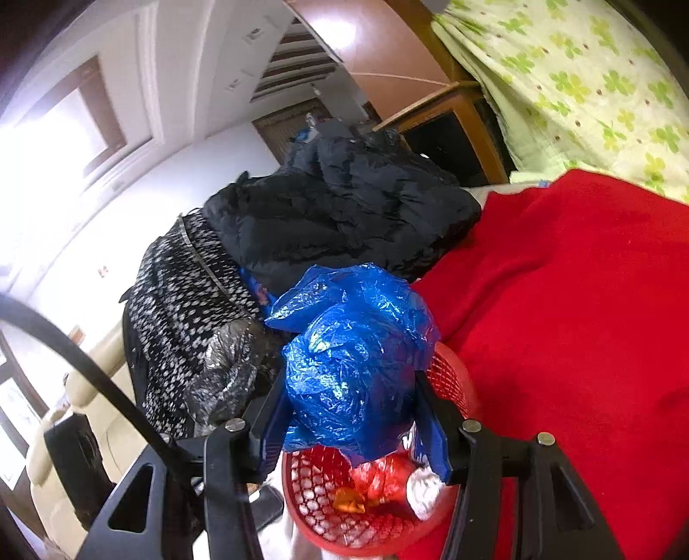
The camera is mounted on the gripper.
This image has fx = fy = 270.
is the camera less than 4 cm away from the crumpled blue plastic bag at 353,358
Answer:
no
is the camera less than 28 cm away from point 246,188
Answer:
no
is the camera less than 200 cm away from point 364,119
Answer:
no
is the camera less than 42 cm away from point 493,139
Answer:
no
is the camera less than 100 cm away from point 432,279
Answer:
yes
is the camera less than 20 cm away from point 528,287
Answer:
no
